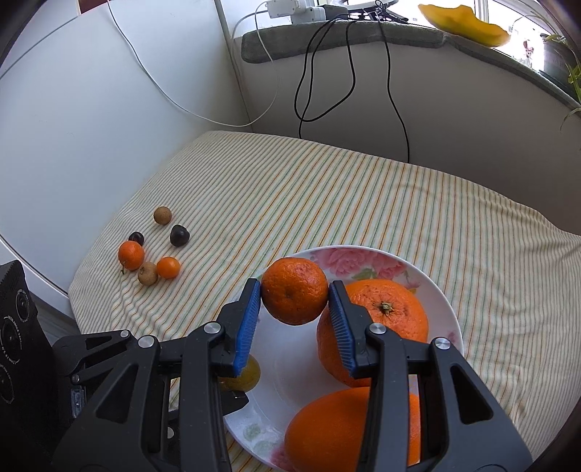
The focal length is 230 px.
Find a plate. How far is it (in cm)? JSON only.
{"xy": [434, 304], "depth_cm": 13.1}
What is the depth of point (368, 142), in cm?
41.1
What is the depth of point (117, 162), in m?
0.301
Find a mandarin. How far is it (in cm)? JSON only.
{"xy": [294, 295], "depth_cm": 10.6}
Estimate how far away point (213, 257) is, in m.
0.227
